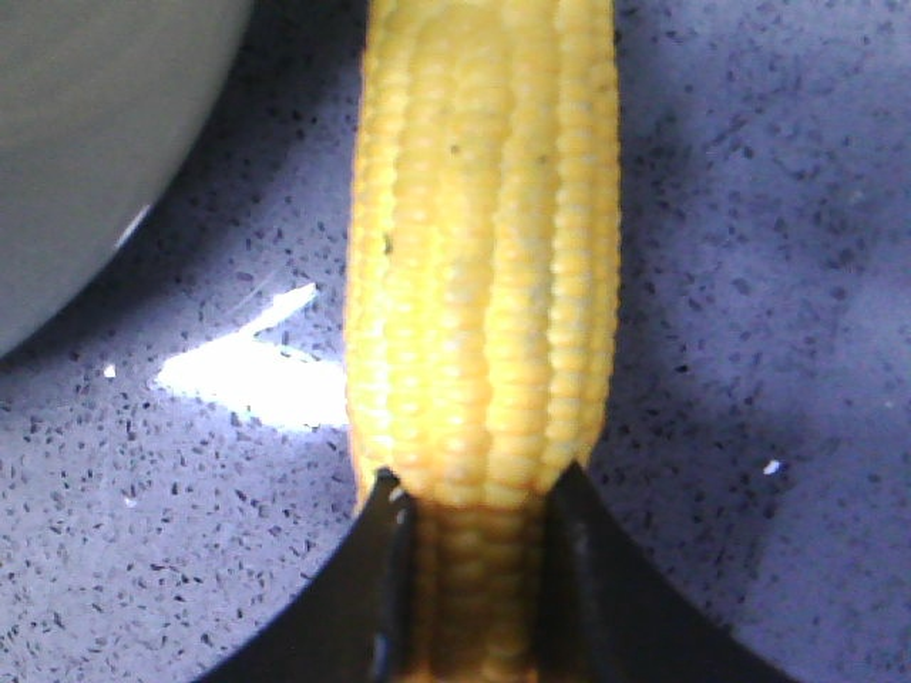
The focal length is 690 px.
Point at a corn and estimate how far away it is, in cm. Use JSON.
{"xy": [481, 302], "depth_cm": 10.2}
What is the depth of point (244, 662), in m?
0.067
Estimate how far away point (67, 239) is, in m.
0.118
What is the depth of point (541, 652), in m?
0.106
